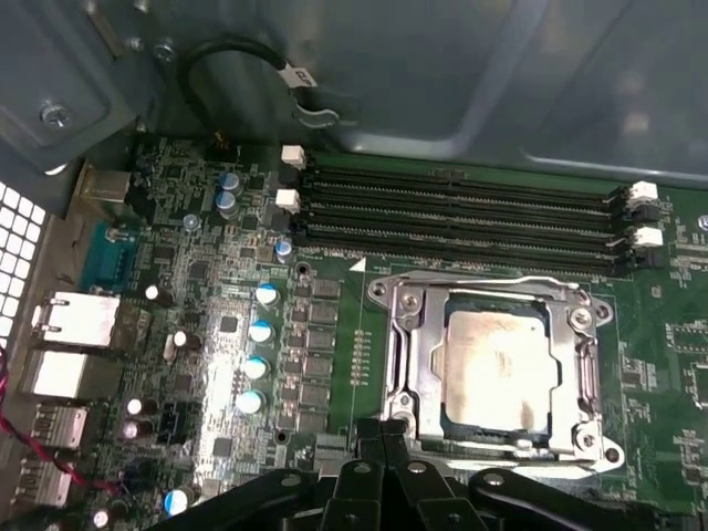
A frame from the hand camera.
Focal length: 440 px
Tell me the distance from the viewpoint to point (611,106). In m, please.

0.158 m from the camera.

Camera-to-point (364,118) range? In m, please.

Somewhere near 0.184 m.

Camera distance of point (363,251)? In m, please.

Somewhere near 0.185 m.

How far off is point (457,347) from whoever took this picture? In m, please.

Around 0.169 m.

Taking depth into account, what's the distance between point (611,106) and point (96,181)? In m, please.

The distance is about 0.191 m.

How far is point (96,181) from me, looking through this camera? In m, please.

I'd estimate 0.162 m.

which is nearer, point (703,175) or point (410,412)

Going with point (410,412).

